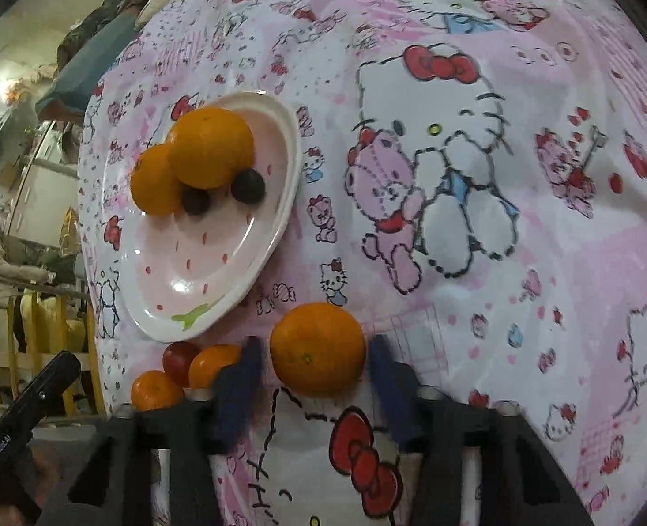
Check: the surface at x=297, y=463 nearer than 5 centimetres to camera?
No
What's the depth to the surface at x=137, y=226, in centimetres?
Looks like 21.3 centimetres.
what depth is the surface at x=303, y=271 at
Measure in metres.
Looks like 0.143 metres.
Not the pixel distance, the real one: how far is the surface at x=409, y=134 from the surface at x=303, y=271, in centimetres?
I get 8.9 centimetres.
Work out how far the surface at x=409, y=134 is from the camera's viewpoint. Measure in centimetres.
The camera is 12.0 centimetres from the surface at x=409, y=134.
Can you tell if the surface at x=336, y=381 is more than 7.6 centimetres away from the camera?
Yes
